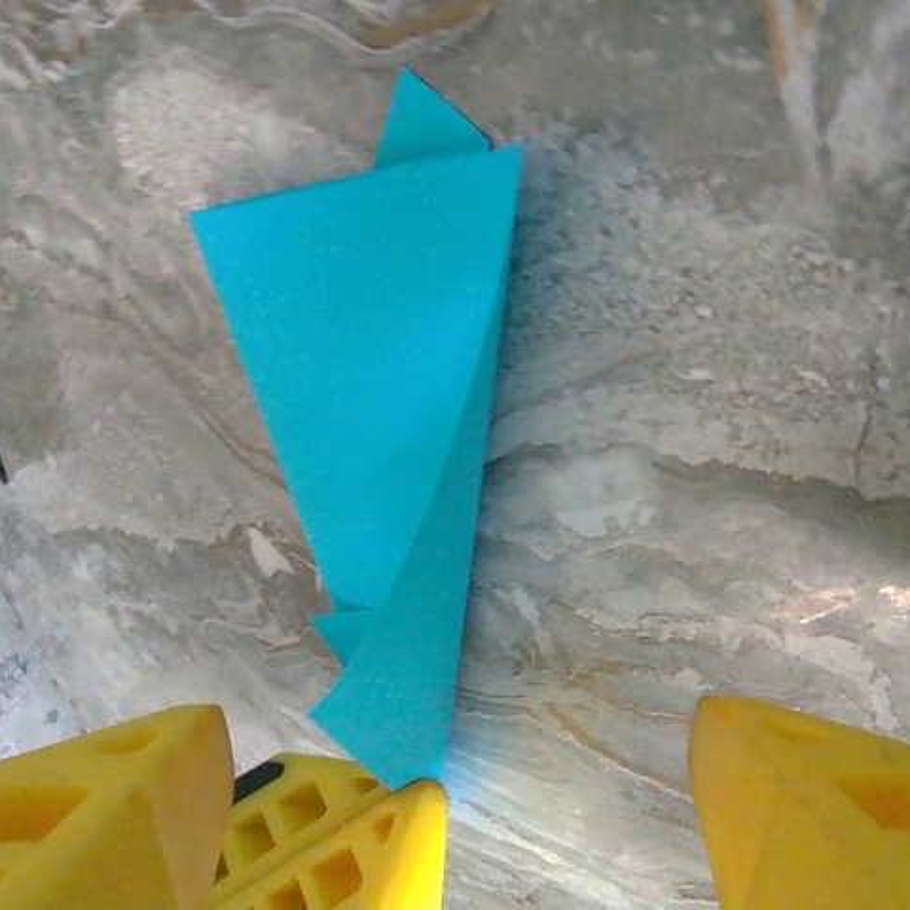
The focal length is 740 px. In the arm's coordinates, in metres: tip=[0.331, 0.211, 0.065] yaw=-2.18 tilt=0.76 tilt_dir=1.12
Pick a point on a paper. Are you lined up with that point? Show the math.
Paper: at (361, 285)
Where the gripper would land if it went straight down: (661, 552)
Gap right in the image ≈ -0.061 m
Gap up in the image ≈ 0.035 m
Image right, in the arm's axes = (cos(yaw), sin(yaw)) = (cos(-2.18), sin(-2.18)) = (-0.572, -0.820)
Image up, in the arm's axes = (-sin(yaw), cos(yaw)) = (0.820, -0.572)
Move = gap right · image right + gap up · image up = -0.061 · (-0.572, -0.820) + 0.035 · (0.820, -0.572) = (0.064, 0.030) m
New position = tip + move = (0.331, 0.211) + (0.064, 0.030) = (0.395, 0.241) m
Length of the move = √(0.064² + 0.030²) = 0.071 m
Lined up (within 0.02 m)? 0.071 ≥ 0.02, so no
